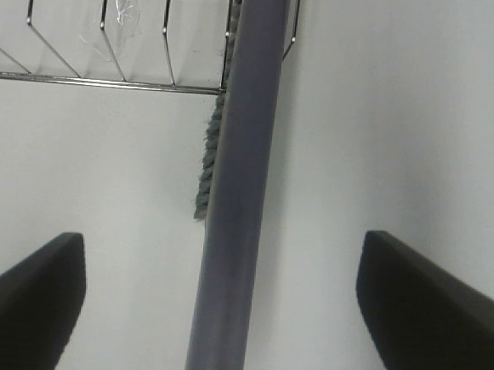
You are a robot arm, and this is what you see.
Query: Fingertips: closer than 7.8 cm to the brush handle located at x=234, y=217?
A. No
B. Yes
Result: A.
